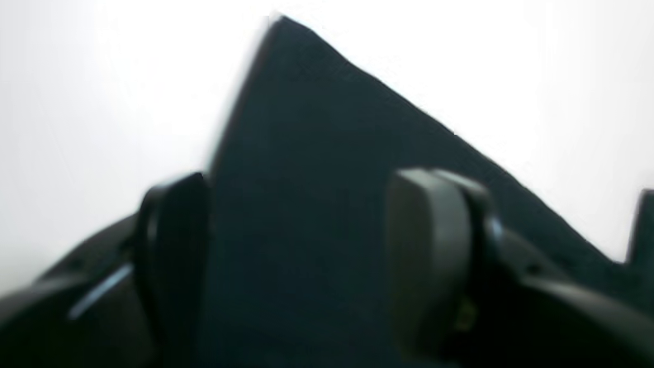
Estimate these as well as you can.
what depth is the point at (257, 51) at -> Close to 20.7 cm.
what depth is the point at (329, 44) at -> Close to 22.9 cm.
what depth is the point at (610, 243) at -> Close to 39.2 cm.
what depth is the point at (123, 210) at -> Close to 17.4 cm.
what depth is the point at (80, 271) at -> Close to 7.3 cm.
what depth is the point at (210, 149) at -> Close to 19.4 cm.
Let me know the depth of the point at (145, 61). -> The camera is 18.0 cm from the point at (145, 61).
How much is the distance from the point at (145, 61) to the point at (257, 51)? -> It's about 5.0 cm.
